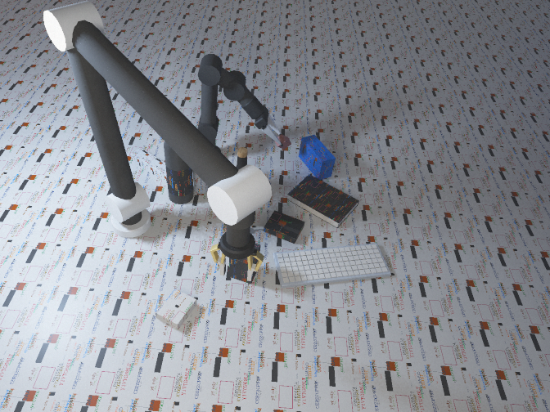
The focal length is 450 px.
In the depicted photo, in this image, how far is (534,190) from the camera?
182.4 centimetres

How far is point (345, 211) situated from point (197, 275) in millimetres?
568

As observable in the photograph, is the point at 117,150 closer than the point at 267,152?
Yes

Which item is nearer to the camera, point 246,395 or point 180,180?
point 246,395

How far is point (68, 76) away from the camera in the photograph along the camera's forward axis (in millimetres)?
2092

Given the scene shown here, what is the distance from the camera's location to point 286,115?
2.03 m

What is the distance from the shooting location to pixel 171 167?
146.5 cm

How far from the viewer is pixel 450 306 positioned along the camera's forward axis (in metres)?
1.39

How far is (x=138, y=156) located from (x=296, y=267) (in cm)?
74.0

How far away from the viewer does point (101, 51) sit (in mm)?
1025

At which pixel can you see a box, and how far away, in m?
(284,226), 1.519 m

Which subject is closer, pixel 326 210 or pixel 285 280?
pixel 285 280

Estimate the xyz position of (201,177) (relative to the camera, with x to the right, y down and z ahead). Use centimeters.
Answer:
(-15.8, -6.1, 96.7)

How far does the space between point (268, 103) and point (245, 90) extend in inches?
20.22

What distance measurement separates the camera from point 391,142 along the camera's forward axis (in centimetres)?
196.1

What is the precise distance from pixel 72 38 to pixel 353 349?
3.518 feet

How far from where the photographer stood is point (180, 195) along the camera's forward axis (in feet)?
5.09

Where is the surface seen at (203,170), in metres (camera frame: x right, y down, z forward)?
(-0.151, -0.075, 0.951)
